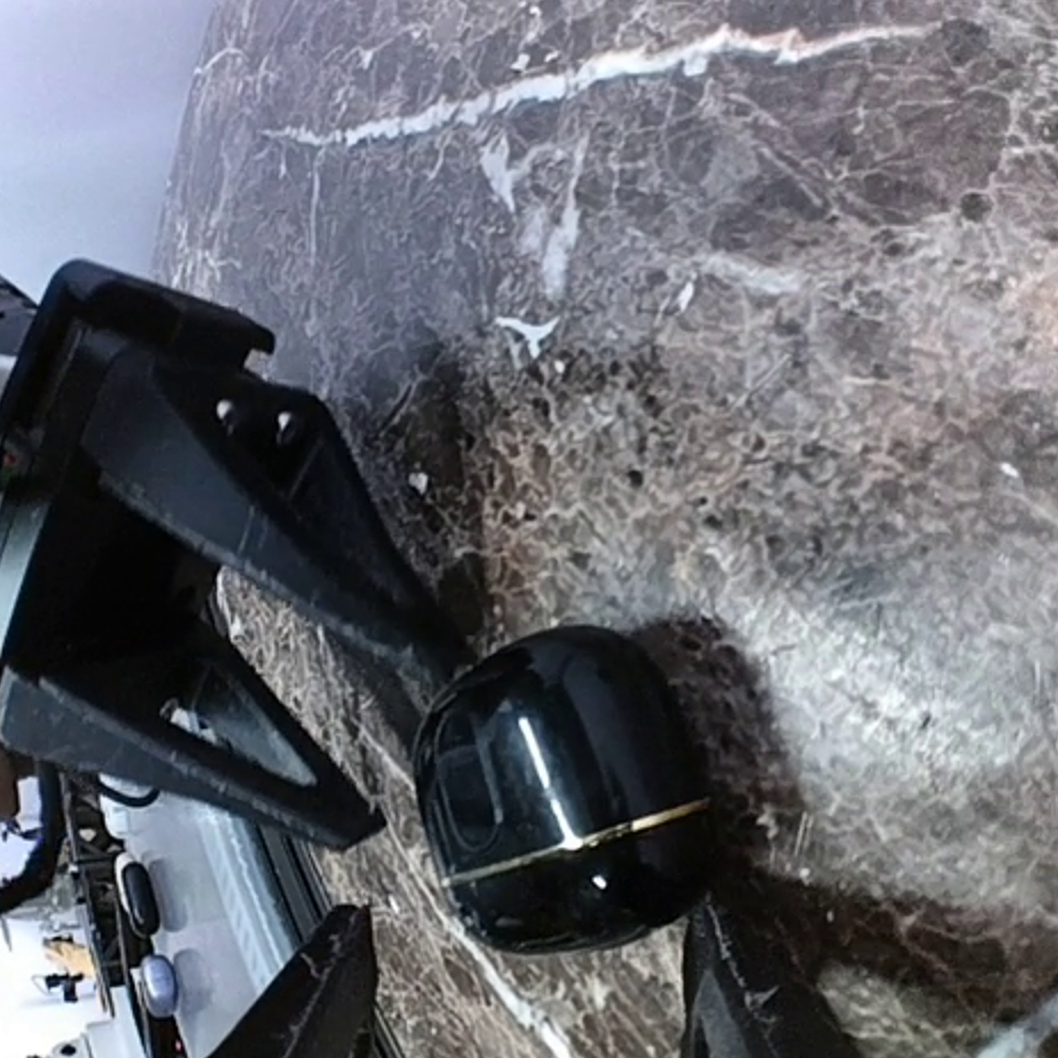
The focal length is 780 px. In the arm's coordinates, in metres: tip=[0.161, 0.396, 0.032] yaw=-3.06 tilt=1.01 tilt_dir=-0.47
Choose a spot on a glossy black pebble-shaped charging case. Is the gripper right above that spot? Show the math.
Glossy black pebble-shaped charging case: pixel (560, 778)
Going straight down, the gripper lands at: (537, 940)
Gap right in the picture ≈ 0.003 m
Gap up in the picture ≈ 0.024 m
Picture right, in the arm's axes = (cos(yaw), sin(yaw)) = (cos(-3.06), sin(-3.06)) = (-0.997, -0.082)
Picture up, in the arm's axes = (-sin(yaw), cos(yaw)) = (0.082, -0.997)
Move = gap right * picture right + gap up * picture up = 0.003 * (-0.997, -0.082) + 0.024 * (0.082, -0.997) = (-0.001, -0.024) m
Goal = tip + move = (0.161, 0.396) + (-0.001, -0.024) = (0.160, 0.372) m
Length of the move = sqrt((-0.001)^2 + (-0.024)^2) = 0.024 m
Lined up (within 0.02 m)? 0.024 >= 0.02, so no
